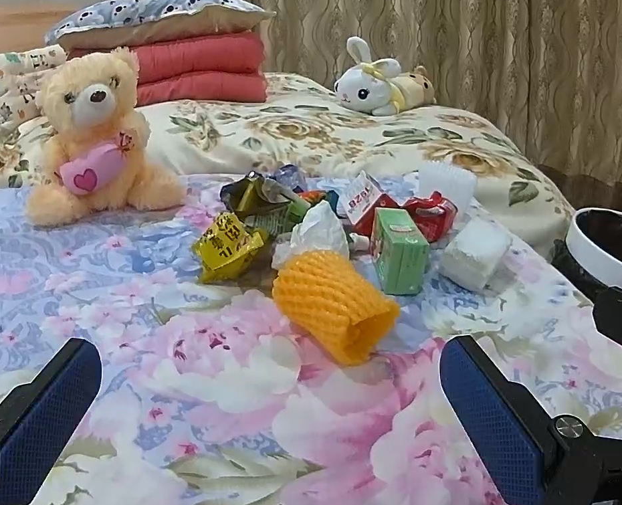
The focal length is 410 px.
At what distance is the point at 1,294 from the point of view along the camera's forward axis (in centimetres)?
29.8

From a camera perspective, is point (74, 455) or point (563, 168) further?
point (563, 168)

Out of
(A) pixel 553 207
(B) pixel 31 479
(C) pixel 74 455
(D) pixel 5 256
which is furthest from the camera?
(A) pixel 553 207

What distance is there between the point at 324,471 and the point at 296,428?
0.033 metres

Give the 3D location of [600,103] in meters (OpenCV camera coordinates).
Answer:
(1.351, -0.636, 1.454)

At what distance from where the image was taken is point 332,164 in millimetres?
699

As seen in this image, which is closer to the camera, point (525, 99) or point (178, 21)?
point (178, 21)

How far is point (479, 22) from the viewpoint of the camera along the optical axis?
1.417 meters

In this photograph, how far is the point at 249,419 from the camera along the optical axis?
224 mm

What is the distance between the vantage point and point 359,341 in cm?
26.0

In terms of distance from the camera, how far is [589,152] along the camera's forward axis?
1.555 metres

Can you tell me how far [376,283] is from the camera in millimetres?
361

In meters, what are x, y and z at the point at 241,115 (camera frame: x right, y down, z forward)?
(-0.147, -0.295, 0.847)

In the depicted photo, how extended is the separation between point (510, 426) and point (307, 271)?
20.7cm

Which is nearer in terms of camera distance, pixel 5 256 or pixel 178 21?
pixel 5 256

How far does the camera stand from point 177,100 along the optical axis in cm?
94.5

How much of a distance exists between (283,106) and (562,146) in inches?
55.18

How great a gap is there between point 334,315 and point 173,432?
119 millimetres

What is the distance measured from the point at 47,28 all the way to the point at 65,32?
0.555 meters

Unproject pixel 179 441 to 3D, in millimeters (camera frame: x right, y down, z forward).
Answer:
(-70, 106, 204)

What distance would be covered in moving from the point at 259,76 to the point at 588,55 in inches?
57.86

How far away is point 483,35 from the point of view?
1.449 m

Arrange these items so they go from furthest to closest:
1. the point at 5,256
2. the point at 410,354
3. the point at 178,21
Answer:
the point at 178,21
the point at 5,256
the point at 410,354
